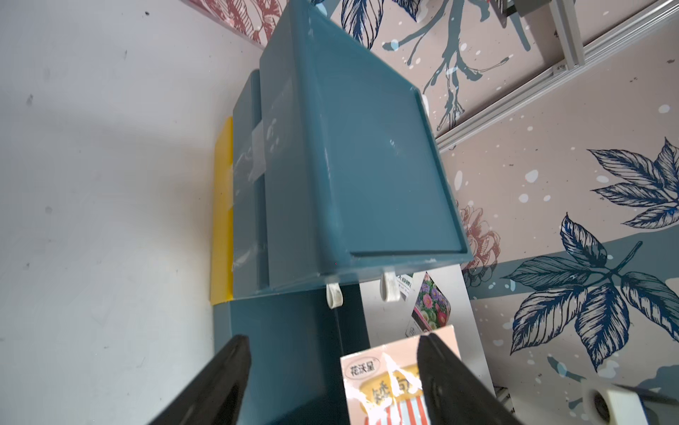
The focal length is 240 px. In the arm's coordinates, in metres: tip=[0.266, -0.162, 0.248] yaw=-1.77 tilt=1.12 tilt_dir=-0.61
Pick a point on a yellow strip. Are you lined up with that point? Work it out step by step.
Yellow strip: pixel (222, 261)
Going straight down, the gripper lands at: (195, 346)
Gap right in the picture ≈ -0.005 m, after correcting for the viewing angle (in raw pixels, the point is right of the landing spot)
Gap up in the picture ≈ 0.074 m
Picture right, in the arm's axes = (cos(yaw), sin(yaw)) = (cos(-1.77), sin(-1.77)) = (-0.198, -0.980)
Picture up, in the arm's axes = (-sin(yaw), cos(yaw)) = (0.980, -0.198)
Move = gap right × picture right + gap up × picture up = -0.005 × (-0.198, -0.980) + 0.074 × (0.980, -0.198) = (0.074, -0.010) m
Target = tip + move = (0.266, -0.162) + (0.074, -0.010) = (0.340, -0.172) m
Length of the move = √(0.074² + (-0.010)²) = 0.075 m
Lined up (within 0.02 m)? 0.075 ≥ 0.02, so no
